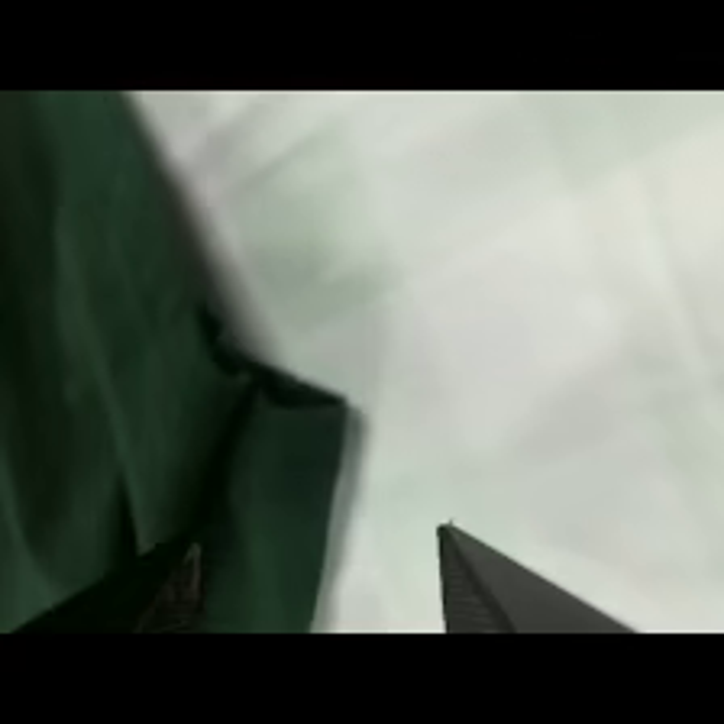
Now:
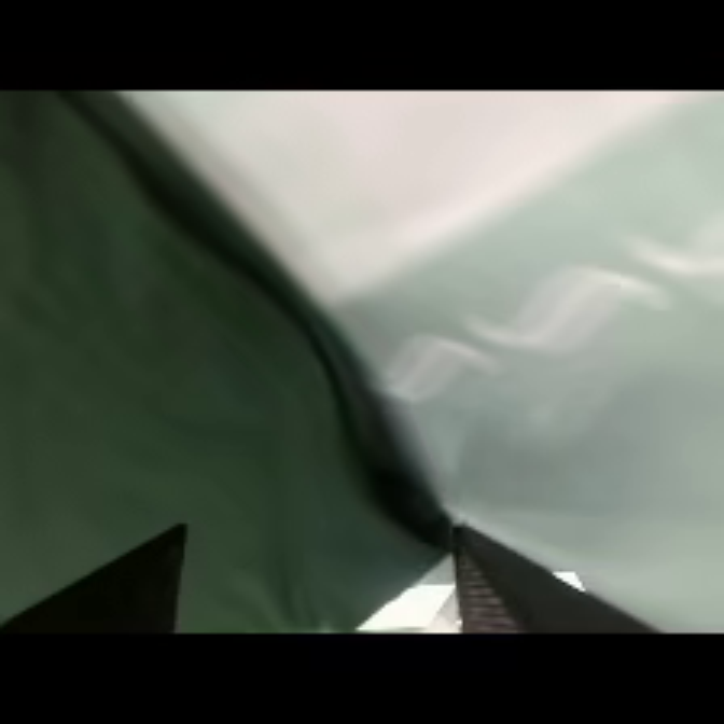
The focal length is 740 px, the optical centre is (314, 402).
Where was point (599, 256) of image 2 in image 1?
out of view
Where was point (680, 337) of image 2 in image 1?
out of view
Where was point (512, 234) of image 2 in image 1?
out of view
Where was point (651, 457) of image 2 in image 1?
out of view
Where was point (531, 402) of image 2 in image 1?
out of view
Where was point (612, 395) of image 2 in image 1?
out of view
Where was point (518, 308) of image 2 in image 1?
out of view
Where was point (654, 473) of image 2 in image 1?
out of view
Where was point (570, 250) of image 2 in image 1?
out of view
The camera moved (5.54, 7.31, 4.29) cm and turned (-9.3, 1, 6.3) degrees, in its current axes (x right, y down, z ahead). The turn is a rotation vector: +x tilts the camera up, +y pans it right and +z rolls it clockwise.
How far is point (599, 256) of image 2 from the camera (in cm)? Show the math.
Match in image 1: out of view, so can't triangulate
Depth ≈ 12.9 cm
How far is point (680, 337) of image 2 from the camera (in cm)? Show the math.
Match in image 1: out of view, so can't triangulate
Depth ≈ 12.9 cm
